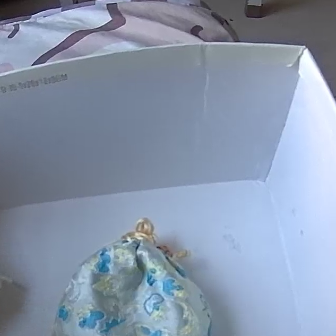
In this image, the depth of the floral pouch located at 135,327 is roughly 0.190 m.
The straight-line distance between the white box located at 82,157 and the floral pouch located at 135,327 is 0.104 m.
Along the camera's viewing axis, the spot at pixel 0,79 is 0.176 m out.
Of the spot at pixel 282,30 and the white box located at 82,157, the more distant from the viewpoint is the spot at pixel 282,30.
